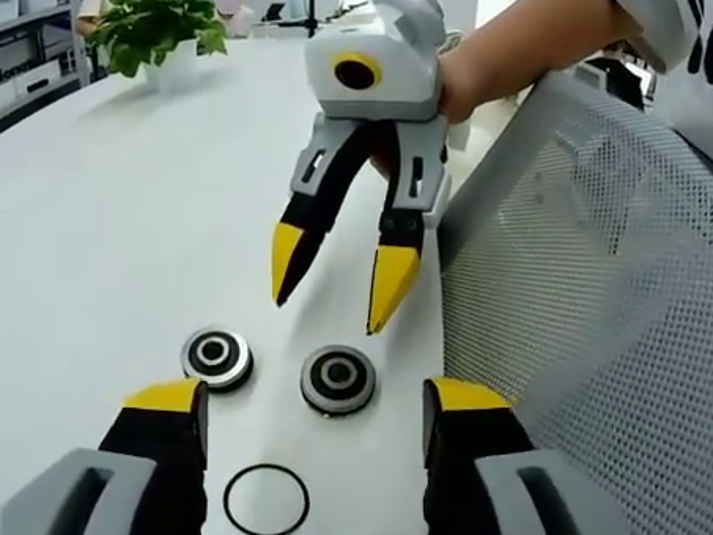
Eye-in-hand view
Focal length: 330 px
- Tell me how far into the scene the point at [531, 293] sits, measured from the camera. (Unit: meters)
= 0.216
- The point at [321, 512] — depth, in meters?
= 0.140
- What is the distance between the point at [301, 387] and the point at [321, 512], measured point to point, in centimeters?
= 7.5
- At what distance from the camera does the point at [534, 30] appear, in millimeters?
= 208
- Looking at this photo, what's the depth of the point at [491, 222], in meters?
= 0.280
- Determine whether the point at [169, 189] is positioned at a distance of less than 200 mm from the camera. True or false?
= false
